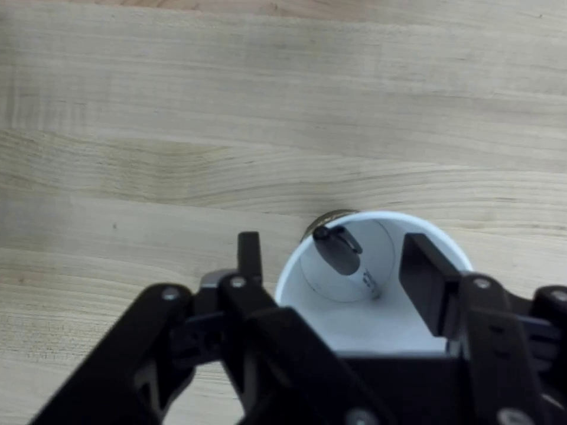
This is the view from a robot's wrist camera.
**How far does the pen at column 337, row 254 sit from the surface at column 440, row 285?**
A string stretched from the surface at column 440, row 285 to the pen at column 337, row 254 would measure 52mm.

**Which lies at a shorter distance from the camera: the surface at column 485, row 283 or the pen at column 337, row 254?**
Of the surface at column 485, row 283 and the pen at column 337, row 254, the lower depth value goes to the surface at column 485, row 283.

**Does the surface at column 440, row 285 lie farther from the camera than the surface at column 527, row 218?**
No.

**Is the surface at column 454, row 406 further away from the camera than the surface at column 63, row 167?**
No.

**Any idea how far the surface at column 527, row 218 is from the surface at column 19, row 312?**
The actual distance between the surface at column 527, row 218 and the surface at column 19, row 312 is close to 356mm.

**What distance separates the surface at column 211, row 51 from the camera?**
The camera depth at the surface at column 211, row 51 is 278mm.

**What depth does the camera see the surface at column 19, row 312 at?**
The depth of the surface at column 19, row 312 is 304mm.

